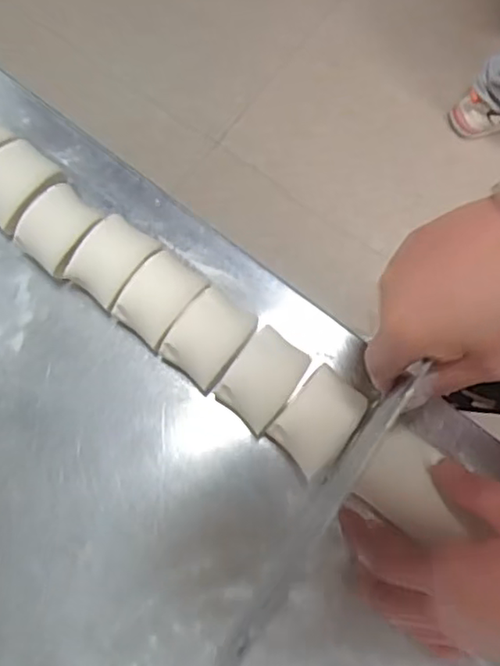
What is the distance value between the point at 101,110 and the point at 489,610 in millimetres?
1197

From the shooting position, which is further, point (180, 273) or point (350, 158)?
point (350, 158)

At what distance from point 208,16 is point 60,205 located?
1139mm

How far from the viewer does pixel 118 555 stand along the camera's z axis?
38.3 cm

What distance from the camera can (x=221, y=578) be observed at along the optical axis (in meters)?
0.377

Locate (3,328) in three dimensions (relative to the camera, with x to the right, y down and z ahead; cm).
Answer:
(-16.8, -0.3, 41.8)

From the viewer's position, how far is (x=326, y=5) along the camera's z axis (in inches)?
53.46

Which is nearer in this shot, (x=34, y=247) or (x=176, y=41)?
(x=34, y=247)

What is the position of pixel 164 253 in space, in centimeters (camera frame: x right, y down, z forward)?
(-5.6, -5.2, 40.1)

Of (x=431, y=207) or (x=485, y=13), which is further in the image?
(x=485, y=13)

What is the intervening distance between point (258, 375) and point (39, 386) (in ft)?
0.485

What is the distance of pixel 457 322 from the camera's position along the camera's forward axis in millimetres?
279

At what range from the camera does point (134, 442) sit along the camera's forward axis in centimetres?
39.9

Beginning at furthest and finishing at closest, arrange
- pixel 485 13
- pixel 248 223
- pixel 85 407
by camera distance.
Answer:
pixel 485 13 → pixel 248 223 → pixel 85 407

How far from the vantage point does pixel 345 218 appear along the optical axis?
123.4 cm

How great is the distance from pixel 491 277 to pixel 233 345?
171mm

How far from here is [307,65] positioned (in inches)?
52.51

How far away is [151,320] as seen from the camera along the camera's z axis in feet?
1.279

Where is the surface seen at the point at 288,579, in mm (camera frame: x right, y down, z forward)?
(23, 147, 373)

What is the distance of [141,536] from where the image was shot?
1.267 ft

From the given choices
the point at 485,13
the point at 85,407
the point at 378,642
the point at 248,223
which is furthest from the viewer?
the point at 485,13

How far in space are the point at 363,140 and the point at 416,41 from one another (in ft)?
0.882

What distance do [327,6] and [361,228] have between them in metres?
0.533
